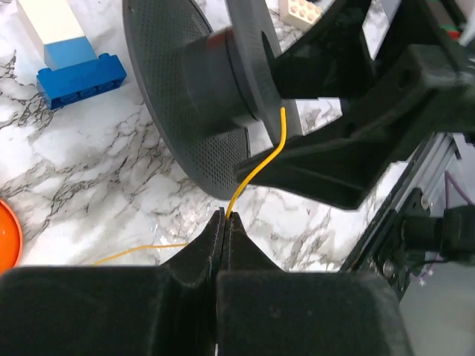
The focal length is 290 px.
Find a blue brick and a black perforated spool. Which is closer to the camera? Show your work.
Blue brick: pixel (63, 87), depth ≈ 22.2 cm
Black perforated spool: pixel (160, 26), depth ≈ 19.5 cm
Comparison: 19.5 < 22.2
Answer: black perforated spool
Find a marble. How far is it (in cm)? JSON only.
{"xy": [94, 185], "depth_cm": 25.9}
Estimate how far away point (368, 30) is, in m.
0.521
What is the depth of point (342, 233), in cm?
44.4
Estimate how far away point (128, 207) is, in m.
0.274
